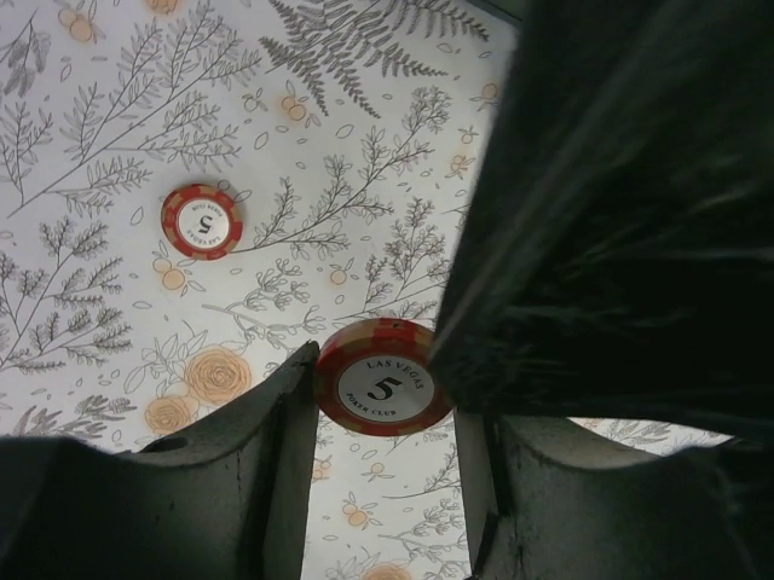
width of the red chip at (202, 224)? approximately 4.1 cm
